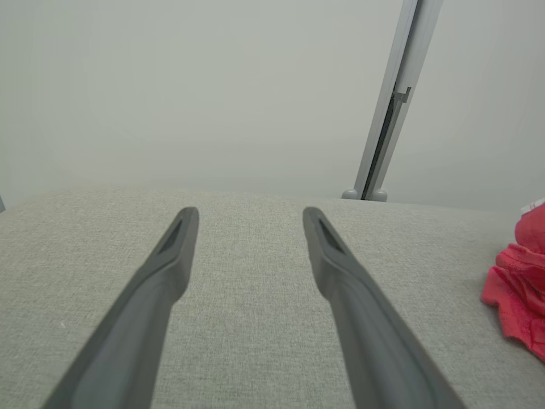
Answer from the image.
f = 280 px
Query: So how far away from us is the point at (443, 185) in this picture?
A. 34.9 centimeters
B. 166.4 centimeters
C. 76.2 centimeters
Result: C. 76.2 centimeters
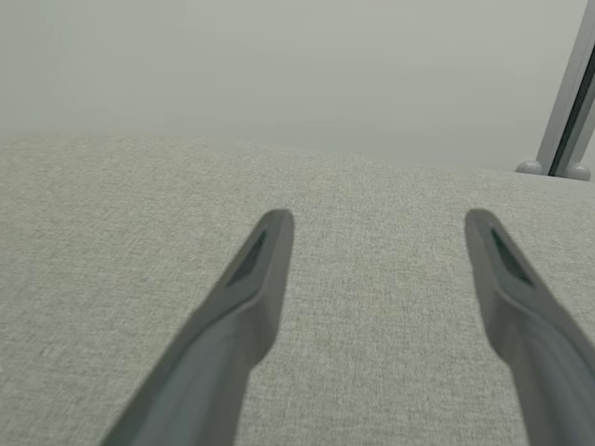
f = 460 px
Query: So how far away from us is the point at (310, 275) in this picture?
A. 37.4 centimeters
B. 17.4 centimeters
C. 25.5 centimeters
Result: C. 25.5 centimeters
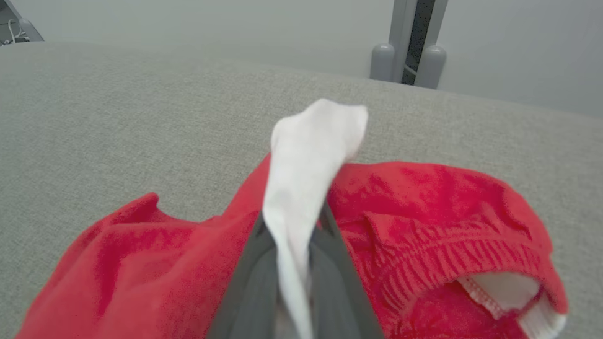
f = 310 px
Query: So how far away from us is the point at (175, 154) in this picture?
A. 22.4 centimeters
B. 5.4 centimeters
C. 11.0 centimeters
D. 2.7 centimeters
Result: A. 22.4 centimeters
